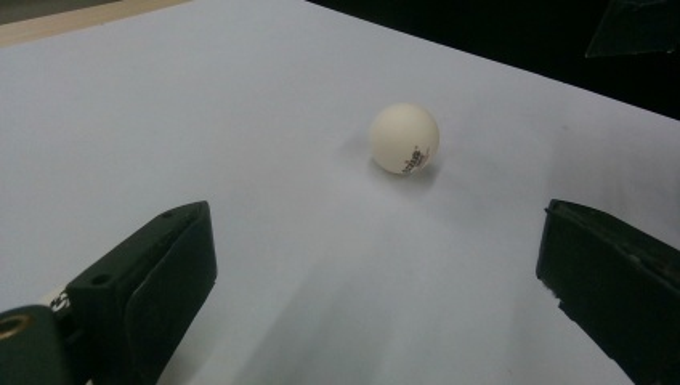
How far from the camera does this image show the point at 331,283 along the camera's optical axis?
5.95 inches

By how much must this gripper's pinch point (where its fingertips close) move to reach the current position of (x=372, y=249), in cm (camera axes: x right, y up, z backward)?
(0.6, -2.1, -5.4)

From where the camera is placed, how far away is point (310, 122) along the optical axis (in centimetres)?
23.5

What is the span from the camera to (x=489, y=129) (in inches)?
10.04

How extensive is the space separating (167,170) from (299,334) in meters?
0.116

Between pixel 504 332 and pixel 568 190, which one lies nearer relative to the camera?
pixel 504 332

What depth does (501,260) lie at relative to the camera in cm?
17.1

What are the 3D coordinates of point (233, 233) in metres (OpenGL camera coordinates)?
(-0.050, -0.020, -0.164)

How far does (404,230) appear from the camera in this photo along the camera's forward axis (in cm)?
17.7

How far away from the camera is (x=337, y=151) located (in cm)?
21.6

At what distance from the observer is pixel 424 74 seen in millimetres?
305

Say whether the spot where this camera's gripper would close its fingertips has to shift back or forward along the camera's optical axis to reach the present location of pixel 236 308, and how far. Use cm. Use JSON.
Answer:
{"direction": "forward", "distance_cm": 2.6}

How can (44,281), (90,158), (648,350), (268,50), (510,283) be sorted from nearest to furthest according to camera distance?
(648,350), (44,281), (510,283), (90,158), (268,50)

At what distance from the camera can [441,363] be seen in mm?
132

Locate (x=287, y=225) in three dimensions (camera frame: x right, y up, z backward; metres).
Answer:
(-0.025, -0.017, -0.171)

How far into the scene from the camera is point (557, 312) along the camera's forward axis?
15.4 centimetres

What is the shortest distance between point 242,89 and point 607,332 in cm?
24.9

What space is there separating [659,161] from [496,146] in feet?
0.419

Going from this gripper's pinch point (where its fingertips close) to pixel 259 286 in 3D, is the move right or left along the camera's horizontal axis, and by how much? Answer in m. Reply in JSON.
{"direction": "left", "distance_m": 0.044}

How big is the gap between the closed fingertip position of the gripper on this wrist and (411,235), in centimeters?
7.0

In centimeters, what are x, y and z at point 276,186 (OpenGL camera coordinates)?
(-3.4, 0.3, -18.9)

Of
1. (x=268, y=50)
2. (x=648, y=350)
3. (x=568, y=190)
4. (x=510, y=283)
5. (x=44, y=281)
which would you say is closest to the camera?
(x=648, y=350)

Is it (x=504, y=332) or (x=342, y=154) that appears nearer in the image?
(x=504, y=332)

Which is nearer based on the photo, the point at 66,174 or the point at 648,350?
the point at 648,350

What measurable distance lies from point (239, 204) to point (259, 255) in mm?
33

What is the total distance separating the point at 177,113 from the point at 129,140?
36mm

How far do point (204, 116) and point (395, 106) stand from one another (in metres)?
0.124
